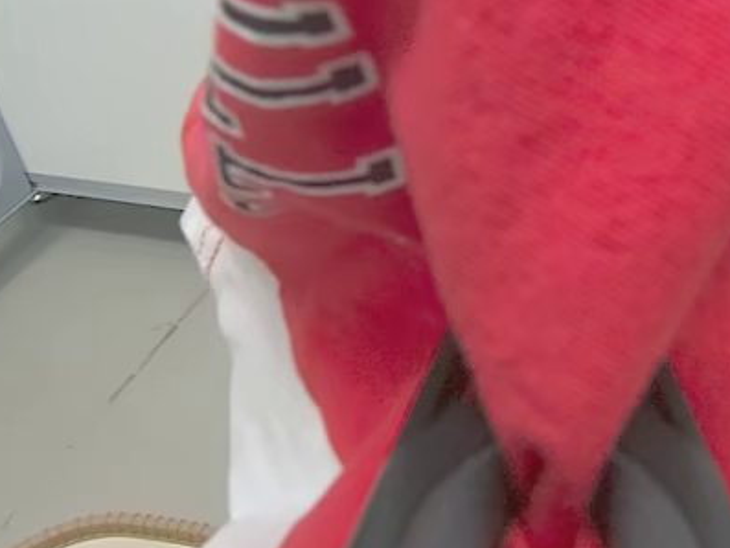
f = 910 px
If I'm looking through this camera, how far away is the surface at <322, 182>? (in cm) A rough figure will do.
The range from the camera to the surface at <322, 182> is 9 cm.
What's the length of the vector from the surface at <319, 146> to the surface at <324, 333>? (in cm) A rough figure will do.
Straight-line distance, the surface at <319, 146> to the surface at <324, 333>: 4 cm.
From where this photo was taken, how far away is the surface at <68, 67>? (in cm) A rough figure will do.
From the lens, the surface at <68, 67> is about 83 cm away.
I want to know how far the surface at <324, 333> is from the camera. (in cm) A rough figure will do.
The range from the camera to the surface at <324, 333> is 11 cm.
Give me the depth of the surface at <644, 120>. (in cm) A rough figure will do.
The camera is separated from the surface at <644, 120> by 6 cm.
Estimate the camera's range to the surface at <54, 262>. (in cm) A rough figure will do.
In camera coordinates, the surface at <54, 262> has a depth of 96 cm.
